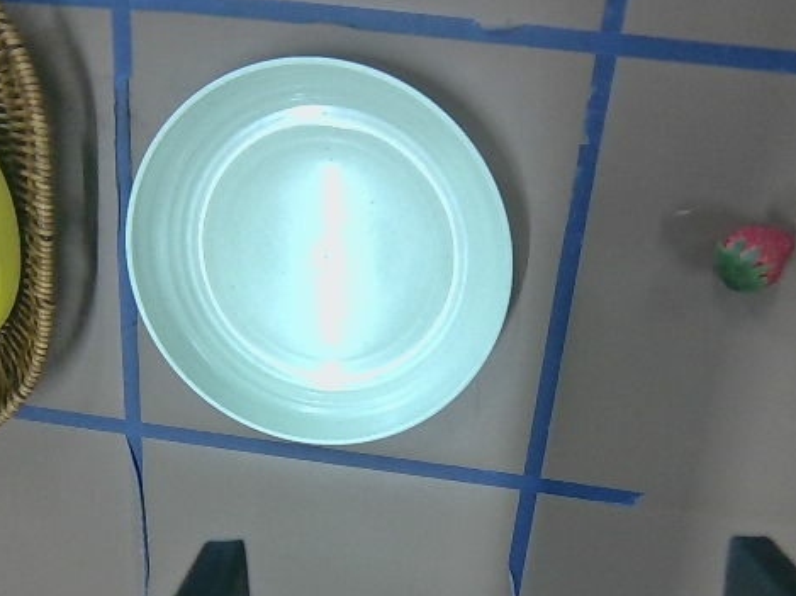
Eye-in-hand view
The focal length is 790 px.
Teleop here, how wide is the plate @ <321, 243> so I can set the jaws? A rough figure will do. 20 cm
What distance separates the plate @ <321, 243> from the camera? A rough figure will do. 41 cm
